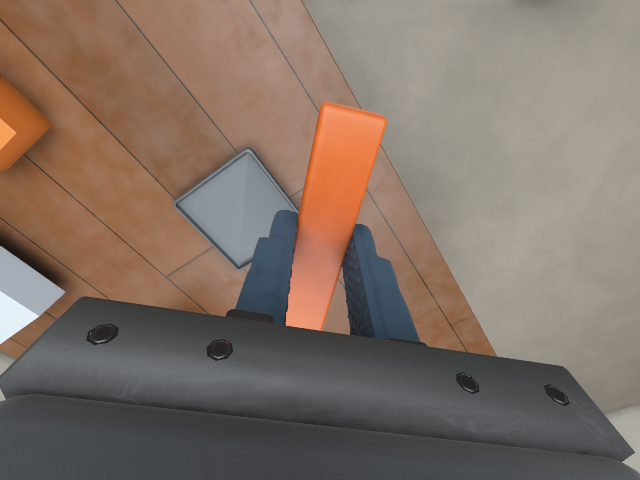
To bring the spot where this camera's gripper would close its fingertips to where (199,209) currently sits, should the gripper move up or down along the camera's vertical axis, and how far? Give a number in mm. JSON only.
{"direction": "up", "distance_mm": 50}

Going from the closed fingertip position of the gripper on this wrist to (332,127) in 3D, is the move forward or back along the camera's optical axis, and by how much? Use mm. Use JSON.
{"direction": "back", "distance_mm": 38}

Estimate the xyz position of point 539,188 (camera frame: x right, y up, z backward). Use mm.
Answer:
(1034, 243, -1425)

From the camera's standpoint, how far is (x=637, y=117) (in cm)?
127.0

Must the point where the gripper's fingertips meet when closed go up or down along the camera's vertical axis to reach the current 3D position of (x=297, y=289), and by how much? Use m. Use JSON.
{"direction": "down", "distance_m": 0.028}

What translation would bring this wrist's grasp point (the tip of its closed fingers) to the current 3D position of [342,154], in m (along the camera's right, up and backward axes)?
(0.009, 0.031, 0.033)

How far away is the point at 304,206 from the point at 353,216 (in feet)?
0.072

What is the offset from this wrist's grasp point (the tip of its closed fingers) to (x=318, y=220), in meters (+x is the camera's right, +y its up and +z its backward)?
(-0.001, 0.006, 0.018)

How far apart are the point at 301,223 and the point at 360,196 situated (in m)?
0.029

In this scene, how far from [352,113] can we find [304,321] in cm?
10.8

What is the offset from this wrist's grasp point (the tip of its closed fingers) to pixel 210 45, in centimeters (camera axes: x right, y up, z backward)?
(-14.7, 25.8, -25.2)

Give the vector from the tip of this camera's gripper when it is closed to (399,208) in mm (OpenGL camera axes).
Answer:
(139, 52, -376)

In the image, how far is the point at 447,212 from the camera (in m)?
1.483

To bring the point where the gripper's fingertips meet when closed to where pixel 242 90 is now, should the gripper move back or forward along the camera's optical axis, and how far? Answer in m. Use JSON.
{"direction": "forward", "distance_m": 0.280}

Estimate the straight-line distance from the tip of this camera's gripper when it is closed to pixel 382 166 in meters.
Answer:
0.371

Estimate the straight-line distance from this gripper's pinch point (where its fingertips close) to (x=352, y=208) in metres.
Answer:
0.028

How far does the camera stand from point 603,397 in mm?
2269

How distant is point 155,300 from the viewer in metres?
0.628

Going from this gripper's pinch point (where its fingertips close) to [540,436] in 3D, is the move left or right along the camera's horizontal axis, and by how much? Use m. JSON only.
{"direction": "right", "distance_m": 0.040}

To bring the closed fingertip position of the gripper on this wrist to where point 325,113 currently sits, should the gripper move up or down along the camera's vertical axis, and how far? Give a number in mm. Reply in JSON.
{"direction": "up", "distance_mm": 44}
